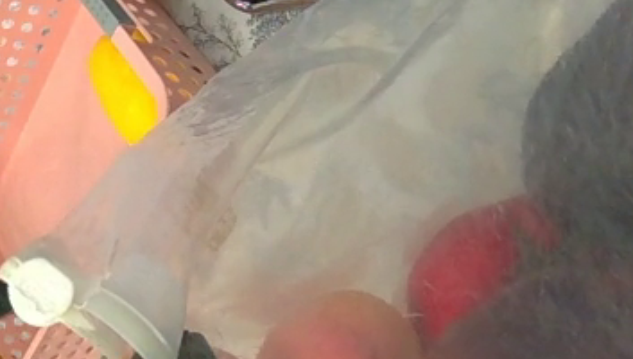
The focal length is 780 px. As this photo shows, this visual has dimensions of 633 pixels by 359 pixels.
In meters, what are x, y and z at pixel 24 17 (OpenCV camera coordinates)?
(-0.208, -0.116, 0.535)

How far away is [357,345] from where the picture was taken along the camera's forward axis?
163mm

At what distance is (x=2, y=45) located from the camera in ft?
1.756

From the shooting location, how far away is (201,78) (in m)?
0.429

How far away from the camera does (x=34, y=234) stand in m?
0.603

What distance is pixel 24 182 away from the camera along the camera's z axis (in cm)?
61.2

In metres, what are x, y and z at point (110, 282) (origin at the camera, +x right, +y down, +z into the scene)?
(-0.037, 0.018, 0.134)

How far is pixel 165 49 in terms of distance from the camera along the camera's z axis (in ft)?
1.430

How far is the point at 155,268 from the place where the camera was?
14.2cm

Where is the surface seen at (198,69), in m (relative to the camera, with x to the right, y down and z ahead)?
(-0.068, -0.062, 0.440)

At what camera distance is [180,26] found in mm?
500

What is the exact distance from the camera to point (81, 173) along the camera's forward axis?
56.4cm
